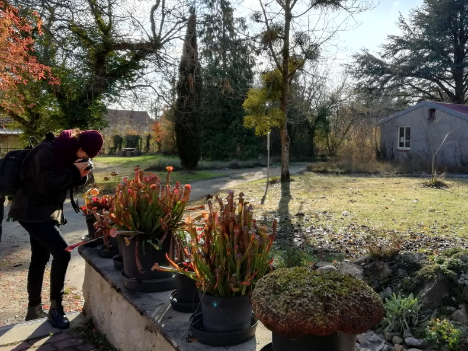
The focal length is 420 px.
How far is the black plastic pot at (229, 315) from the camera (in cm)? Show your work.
Edges: (201, 312), (252, 312)
Real size: about 25.2 cm
Apparent size = 252 - 201 = 51 px
Depth = focal length * real size / apparent size = 420 * 25.2 / 51 = 207.5 cm
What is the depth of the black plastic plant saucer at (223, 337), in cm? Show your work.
Edges: (189, 328), (255, 331)
Real size: about 32.6 cm
Apparent size = sqrt((255 - 189)^2 + (331 - 328)^2) = 66 px
Depth = focal length * real size / apparent size = 420 * 32.6 / 66 = 207.5 cm
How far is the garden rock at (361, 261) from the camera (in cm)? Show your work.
Edges: (355, 264), (369, 256)
Real size: about 16.0 cm
Apparent size = sqrt((369 - 355)^2 + (264 - 256)^2) = 16 px
Depth = focal length * real size / apparent size = 420 * 16.0 / 16 = 420.0 cm
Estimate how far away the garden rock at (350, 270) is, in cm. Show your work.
Edges: (338, 265), (363, 274)
Real size: about 26.2 cm
Apparent size = sqrt((363 - 338)^2 + (274 - 265)^2) = 27 px
Depth = focal length * real size / apparent size = 420 * 26.2 / 27 = 407.6 cm
